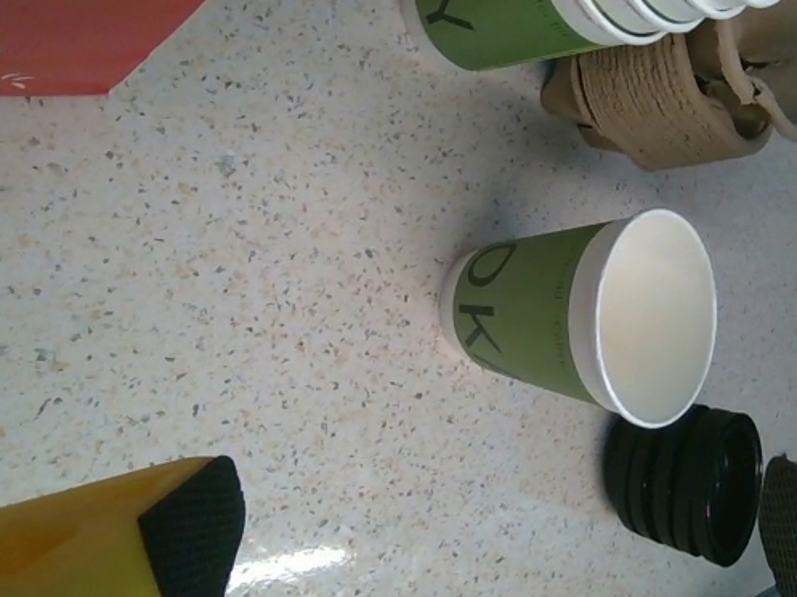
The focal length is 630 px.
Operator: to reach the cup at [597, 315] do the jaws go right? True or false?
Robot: True.
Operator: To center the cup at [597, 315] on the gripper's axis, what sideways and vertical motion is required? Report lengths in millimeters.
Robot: 34 to the right; 46 down
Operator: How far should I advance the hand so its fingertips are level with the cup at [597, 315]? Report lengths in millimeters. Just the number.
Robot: 124
